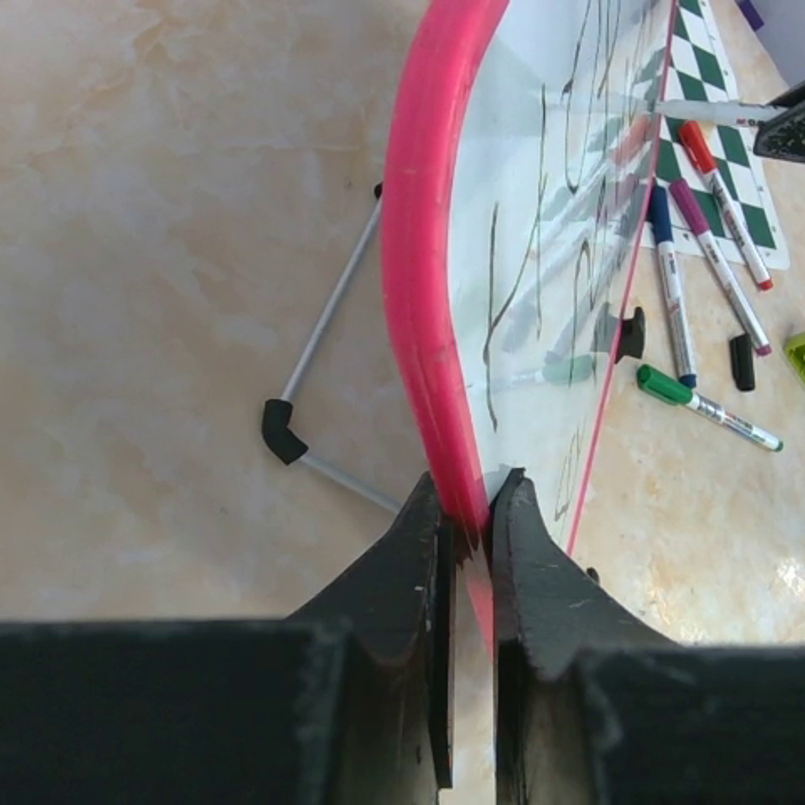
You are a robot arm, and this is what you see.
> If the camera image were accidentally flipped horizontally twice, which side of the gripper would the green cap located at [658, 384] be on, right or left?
right
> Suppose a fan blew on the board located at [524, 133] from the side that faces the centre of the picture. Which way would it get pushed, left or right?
right
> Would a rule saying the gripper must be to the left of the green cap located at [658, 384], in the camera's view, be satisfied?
yes
